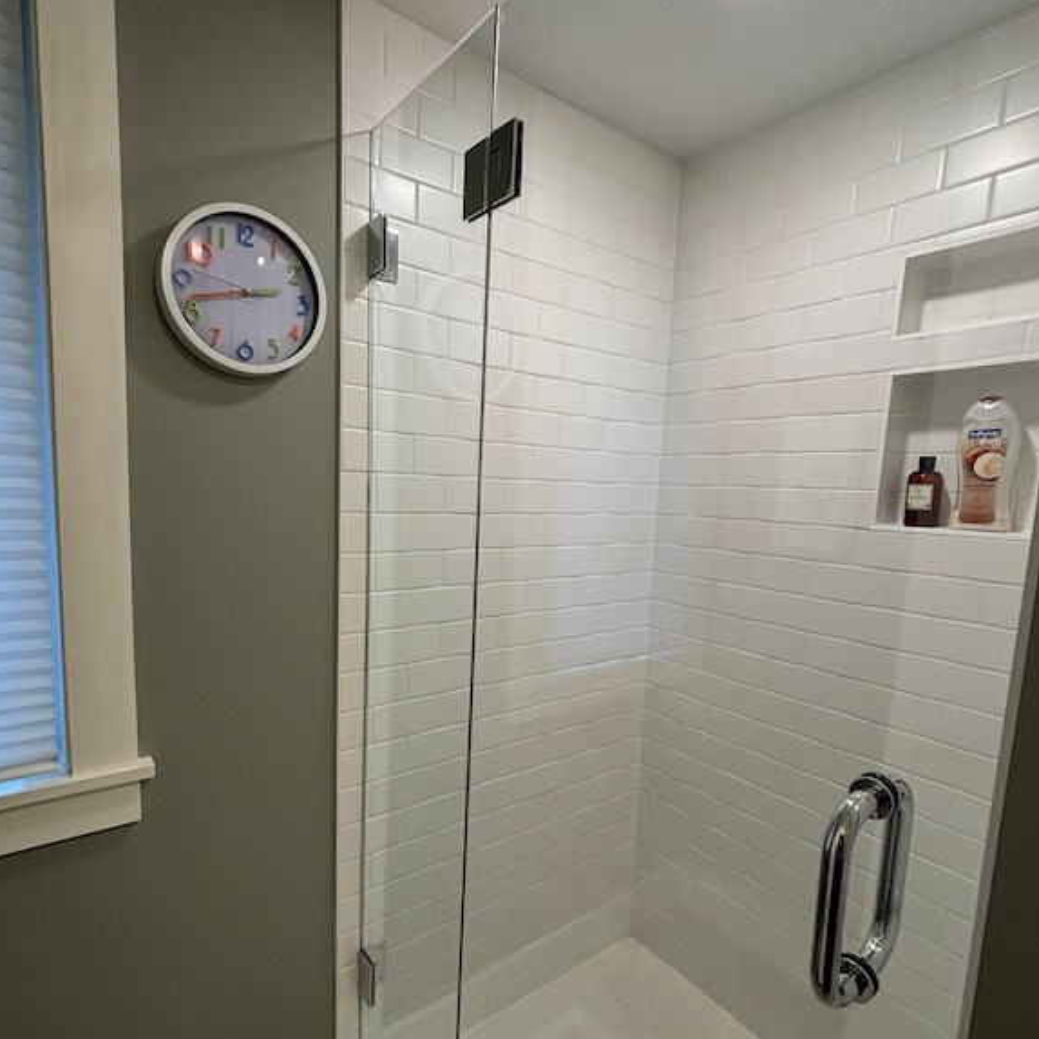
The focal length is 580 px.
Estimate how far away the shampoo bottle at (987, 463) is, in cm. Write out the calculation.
Opposite edges: (994, 396), (981, 531)
Physical size ≈ 26.1 cm
Size in the image = √((994 - 981)² + (531 - 396)²) = 136 px
Distance from the camera = focal length · physical size / size in the image = 580 · 26.1 / 136 = 111.3 cm
